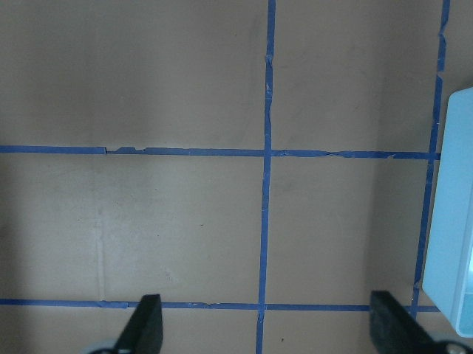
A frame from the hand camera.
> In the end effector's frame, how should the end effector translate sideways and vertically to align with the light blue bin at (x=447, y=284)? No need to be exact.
right 27 centimetres and down 12 centimetres
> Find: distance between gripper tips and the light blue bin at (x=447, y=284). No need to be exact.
41 centimetres
